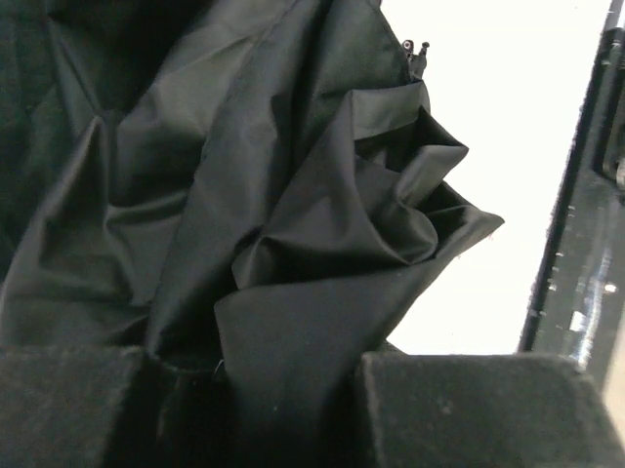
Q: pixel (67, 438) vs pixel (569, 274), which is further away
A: pixel (569, 274)
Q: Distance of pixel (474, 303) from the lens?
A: roughly 24.6 cm
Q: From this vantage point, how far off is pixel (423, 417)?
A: roughly 3.1 cm
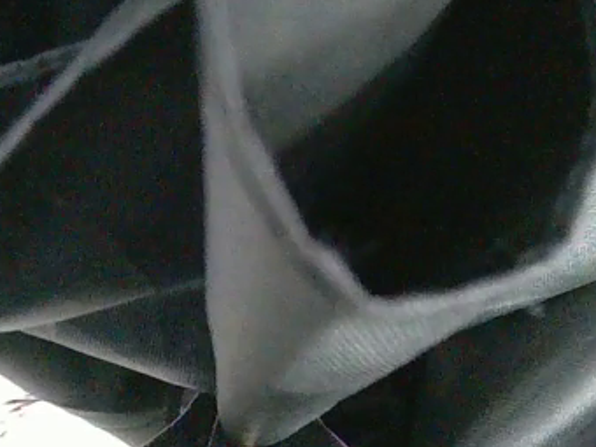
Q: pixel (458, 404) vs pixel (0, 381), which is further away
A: pixel (458, 404)
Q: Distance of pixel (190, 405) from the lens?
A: roughly 11.2 cm
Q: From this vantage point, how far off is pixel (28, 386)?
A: roughly 11.1 cm
